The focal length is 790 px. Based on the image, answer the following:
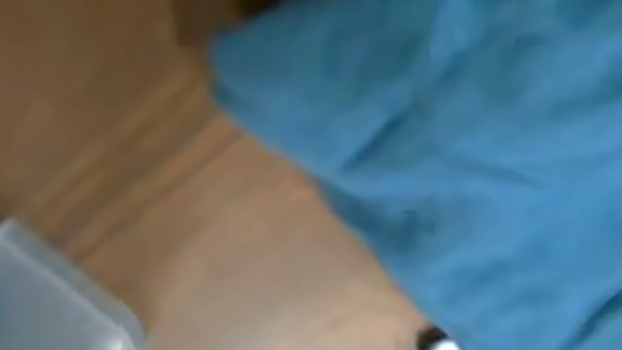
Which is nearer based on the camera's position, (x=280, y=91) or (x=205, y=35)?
(x=280, y=91)

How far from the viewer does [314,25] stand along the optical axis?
18.7cm

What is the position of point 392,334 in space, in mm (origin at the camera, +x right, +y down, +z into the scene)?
(29, 56, 276)

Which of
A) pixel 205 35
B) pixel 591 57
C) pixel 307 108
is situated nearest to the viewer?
pixel 591 57

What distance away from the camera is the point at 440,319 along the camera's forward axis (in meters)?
0.221

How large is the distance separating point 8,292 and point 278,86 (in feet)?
0.515

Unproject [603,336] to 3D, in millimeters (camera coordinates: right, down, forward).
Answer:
(78, 43, 201)

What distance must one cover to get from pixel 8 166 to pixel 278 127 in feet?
0.413

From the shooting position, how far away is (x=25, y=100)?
271mm

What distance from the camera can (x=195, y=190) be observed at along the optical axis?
0.270 meters

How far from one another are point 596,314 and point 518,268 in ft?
0.082

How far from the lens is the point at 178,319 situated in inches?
11.92

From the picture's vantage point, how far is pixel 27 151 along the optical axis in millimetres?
282

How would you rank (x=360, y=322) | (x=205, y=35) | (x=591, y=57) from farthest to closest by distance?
1. (x=360, y=322)
2. (x=205, y=35)
3. (x=591, y=57)

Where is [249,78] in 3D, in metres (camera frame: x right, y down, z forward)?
(-0.015, -0.024, 0.202)

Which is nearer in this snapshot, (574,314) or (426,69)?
(426,69)

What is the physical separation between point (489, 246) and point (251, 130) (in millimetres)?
69

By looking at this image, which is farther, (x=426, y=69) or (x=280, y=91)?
(x=280, y=91)

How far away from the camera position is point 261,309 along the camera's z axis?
0.947 feet

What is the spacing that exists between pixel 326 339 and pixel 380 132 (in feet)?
0.390

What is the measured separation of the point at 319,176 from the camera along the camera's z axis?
21.5 centimetres

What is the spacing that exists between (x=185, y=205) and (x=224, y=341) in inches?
2.36

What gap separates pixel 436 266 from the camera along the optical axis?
8.18 inches
